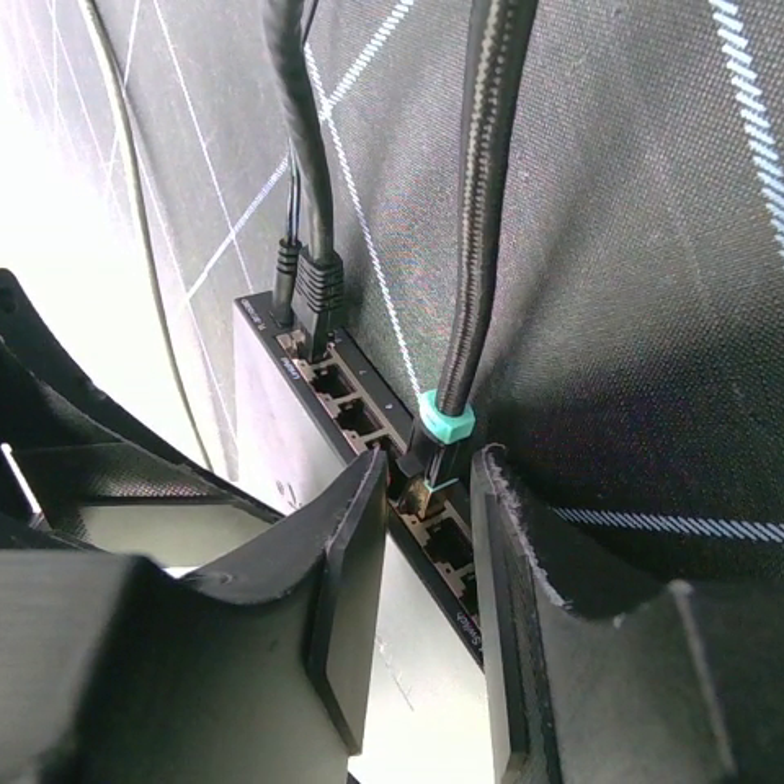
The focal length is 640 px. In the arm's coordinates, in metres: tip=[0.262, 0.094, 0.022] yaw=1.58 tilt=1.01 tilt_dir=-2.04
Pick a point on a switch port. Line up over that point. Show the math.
Switch port: at (417, 489)
Spot straight below the gripper: (428, 468)
Offset right in the picture ≈ 0.000 m
Offset up in the picture ≈ -0.005 m
Picture right, in the arm's axes = (cos(yaw), sin(yaw)) = (cos(1.58), sin(1.58)) = (-0.009, 1.000)
Picture up, in the arm's axes = (-sin(yaw), cos(yaw)) = (-1.000, -0.009)
Move = offset right × picture right + offset up × picture up = 0.000 × (-0.009, 1.000) + (-0.005) × (-1.000, -0.009) = (0.005, 0.000) m
Goal = tip + move = (0.262, 0.094) + (0.005, 0.000) = (0.267, 0.094) m
Length of the move = √(0.005² + 0.000²) = 0.005 m
Already lined up (within 0.02 m)? 0.005 < 0.02, so yes
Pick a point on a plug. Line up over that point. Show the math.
Plug: at (436, 454)
Spot straight below the gripper: (428, 468)
Offset right in the picture ≈ 0.008 m
Offset up in the picture ≈ 0.009 m
Picture right, in the arm's axes = (cos(yaw), sin(yaw)) = (cos(1.58), sin(1.58)) = (-0.009, 1.000)
Picture up, in the arm's axes = (-sin(yaw), cos(yaw)) = (-1.000, -0.009)
Move = offset right × picture right + offset up × picture up = 0.008 × (-0.009, 1.000) + 0.009 × (-1.000, -0.009) = (-0.009, 0.008) m
Goal = tip + move = (0.262, 0.094) + (-0.009, 0.008) = (0.253, 0.102) m
Length of the move = √((-0.009)² + 0.008²) = 0.012 m
Already lined up (within 0.02 m)? 0.012 < 0.02, so yes
